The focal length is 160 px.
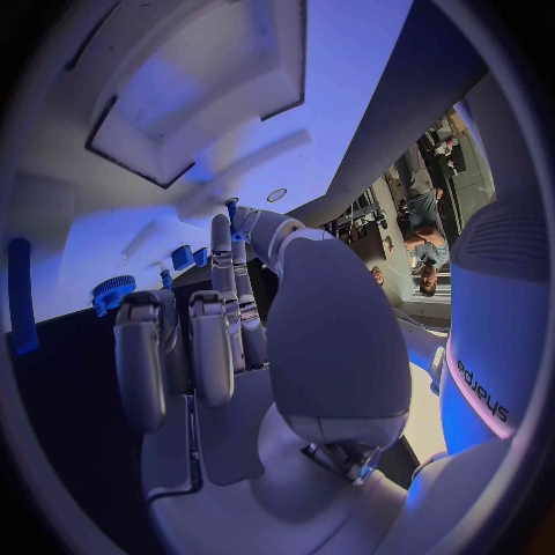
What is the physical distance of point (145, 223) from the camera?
0.09 meters

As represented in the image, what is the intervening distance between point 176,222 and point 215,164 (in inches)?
2.35

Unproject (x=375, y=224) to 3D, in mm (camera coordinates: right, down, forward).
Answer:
(924, -383, 1210)

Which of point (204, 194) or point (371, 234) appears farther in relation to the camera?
point (371, 234)

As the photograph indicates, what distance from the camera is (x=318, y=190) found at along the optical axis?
0.21 meters

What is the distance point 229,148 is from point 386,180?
328.8 cm

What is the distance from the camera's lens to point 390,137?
128 millimetres

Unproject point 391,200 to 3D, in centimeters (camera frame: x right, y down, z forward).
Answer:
(217.7, -113.9, 225.8)

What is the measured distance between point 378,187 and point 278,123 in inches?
124.32

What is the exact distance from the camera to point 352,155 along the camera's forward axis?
0.501ft

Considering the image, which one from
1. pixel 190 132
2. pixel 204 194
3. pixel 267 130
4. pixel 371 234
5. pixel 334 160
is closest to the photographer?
pixel 190 132

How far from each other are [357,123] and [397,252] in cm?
326.9

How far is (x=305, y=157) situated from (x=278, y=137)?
3.9 cm

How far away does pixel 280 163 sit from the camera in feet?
0.35

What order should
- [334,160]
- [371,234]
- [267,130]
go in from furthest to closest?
[371,234] > [334,160] > [267,130]

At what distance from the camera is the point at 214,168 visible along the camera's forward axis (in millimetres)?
87

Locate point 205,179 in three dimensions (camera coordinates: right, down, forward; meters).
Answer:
(-0.047, -0.053, 0.092)

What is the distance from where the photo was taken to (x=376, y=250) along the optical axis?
122.8 cm

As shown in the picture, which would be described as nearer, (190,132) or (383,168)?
(190,132)

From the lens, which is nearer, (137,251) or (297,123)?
(297,123)

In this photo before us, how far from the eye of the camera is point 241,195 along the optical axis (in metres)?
0.13

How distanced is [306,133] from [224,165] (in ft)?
0.20

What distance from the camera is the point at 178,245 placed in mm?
150
